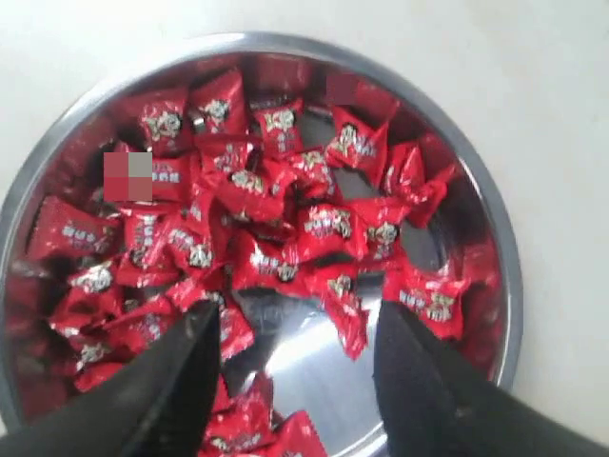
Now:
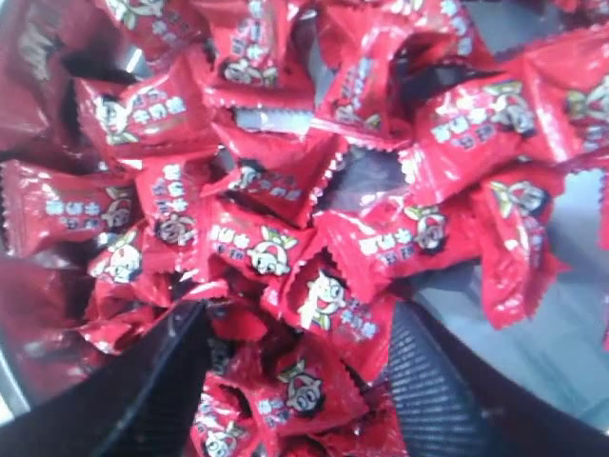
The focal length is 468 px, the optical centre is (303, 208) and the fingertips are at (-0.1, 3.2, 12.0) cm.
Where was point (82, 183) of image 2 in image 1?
[90, 219]
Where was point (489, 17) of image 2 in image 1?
[345, 180]
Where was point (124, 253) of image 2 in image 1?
[100, 274]
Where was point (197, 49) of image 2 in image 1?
[195, 154]
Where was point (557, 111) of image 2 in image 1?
[362, 233]
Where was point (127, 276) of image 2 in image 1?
[99, 290]
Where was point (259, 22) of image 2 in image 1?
[230, 154]
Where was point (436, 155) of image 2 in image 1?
[302, 238]
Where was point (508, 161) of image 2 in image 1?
[336, 251]
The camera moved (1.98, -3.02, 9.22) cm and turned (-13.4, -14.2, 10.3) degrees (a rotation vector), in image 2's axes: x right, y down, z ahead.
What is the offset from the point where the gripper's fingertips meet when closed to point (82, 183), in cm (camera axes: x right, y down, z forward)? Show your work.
In image 1: (90, 219)
Lens distortion: small
Corrected for the turn = (90, 219) rotated by (13.4, 14.2, -10.3) degrees = (212, 137)
Disparity in x = 212 - 82 = 130 px
Pixels from centre = 212 - 303 = -91 px
Depth = (focal length * move right - pixels from centre * move ahead) / disparity = (468 * 1.98 - (-91) * 9.22) / 130 = (926.64 - (-839.02)) / 130 = 1765.66 / 130 = 13.6 cm
Right of the camera = (x - centre x) * depth / focal length = (82 - 303) * 13.6 / 468 = -6.4 cm
Down from the camera = (y - centre y) * depth / focal length = (183 - 208) * 13.6 / 468 = -0.7 cm
From the fingertips = (right, down, depth) - fingertips = (-6.4, -0.7, 13.6) - (-0.1, 3.2, 12.0) = (-6.3, -3.9, 1.6) cm
Between the fingers? no
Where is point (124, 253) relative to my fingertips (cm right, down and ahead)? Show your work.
In image 1: (100, 274)
Lens distortion: small
Corrected for the turn = (100, 274) rotated by (13.4, 14.2, -10.3) degrees = (232, 186)
Disparity in x = 232 - 124 = 108 px
Pixels from centre = 232 - 303 = -71 px
Depth = (focal length * move right - pixels from centre * move ahead) / disparity = (468 * 1.98 - (-71) * 9.22) / 108 = (926.64 - (-654.62)) / 108 = 1581.26 / 108 = 14.6 cm
Right of the camera = (x - centre x) * depth / focal length = (124 - 303) * 14.6 / 468 = -5.6 cm
Down from the camera = (y - centre y) * depth / focal length = (253 - 208) * 14.6 / 468 = 1.4 cm
From the fingertips = (right, down, depth) - fingertips = (-5.6, 1.4, 14.6) - (-0.1, 3.2, 12.0) = (-5.5, -1.8, 2.6) cm
Between the fingers? no
